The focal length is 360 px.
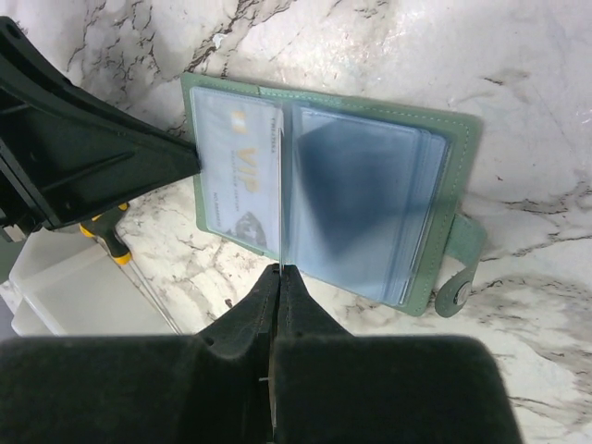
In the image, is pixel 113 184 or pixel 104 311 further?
pixel 104 311

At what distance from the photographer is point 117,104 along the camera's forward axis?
0.253m

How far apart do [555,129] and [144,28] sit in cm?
21.5

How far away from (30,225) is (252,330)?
0.560 feet

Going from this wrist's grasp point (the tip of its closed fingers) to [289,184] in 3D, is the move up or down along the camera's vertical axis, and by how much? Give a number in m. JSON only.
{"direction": "up", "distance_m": 0.041}

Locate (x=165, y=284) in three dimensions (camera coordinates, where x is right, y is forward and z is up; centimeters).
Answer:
(-12.2, 32.9, -5.4)

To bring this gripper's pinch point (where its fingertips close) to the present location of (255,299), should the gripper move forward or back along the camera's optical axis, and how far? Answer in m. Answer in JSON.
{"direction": "back", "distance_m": 0.046}

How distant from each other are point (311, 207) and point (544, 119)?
107 millimetres

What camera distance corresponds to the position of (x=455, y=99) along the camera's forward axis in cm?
14.2

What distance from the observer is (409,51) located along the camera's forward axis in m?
0.143

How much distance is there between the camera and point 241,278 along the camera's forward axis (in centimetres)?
26.5

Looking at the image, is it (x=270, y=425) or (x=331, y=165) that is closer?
(x=270, y=425)

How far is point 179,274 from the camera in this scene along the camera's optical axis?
308 mm

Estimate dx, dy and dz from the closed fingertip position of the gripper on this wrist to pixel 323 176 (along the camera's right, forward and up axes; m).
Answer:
(0.018, 0.031, 0.044)

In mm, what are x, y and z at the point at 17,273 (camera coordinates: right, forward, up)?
(-236, 300, -41)

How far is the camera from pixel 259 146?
191mm

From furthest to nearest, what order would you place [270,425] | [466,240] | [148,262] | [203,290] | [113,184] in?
1. [148,262]
2. [203,290]
3. [113,184]
4. [466,240]
5. [270,425]

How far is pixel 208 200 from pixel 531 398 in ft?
0.691

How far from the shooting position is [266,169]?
0.195 metres

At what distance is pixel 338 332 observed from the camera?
7.8cm

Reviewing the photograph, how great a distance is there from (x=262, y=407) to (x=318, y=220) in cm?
13.7

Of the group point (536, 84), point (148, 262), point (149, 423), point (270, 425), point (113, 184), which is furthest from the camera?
point (148, 262)

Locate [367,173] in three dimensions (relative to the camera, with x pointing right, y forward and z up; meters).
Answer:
(0.032, 0.168, 0.024)

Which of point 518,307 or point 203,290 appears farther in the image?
point 203,290

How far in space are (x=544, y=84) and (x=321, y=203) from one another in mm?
104

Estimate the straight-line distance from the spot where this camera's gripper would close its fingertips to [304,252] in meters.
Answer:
0.058

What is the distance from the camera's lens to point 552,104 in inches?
4.98
